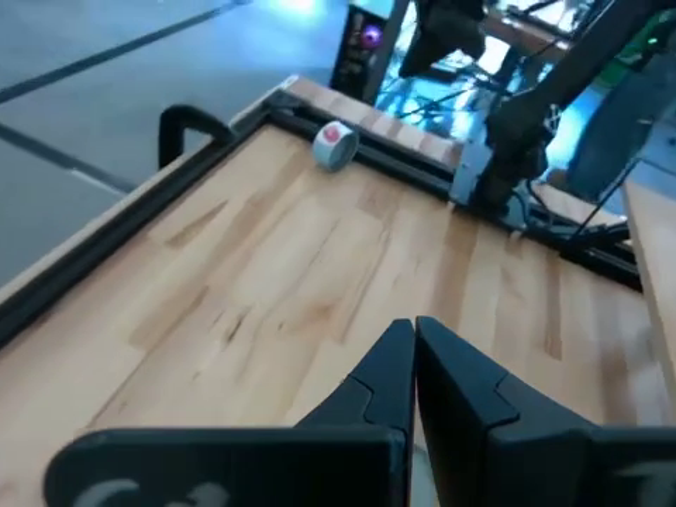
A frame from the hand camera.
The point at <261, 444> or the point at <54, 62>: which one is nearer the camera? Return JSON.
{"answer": "point at <261, 444>"}
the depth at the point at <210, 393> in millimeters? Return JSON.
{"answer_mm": 394}
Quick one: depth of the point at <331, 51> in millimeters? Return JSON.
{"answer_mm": 3104}
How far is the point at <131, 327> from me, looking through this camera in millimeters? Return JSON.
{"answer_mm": 420}
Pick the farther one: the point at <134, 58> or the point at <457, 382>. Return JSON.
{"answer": "point at <134, 58>"}
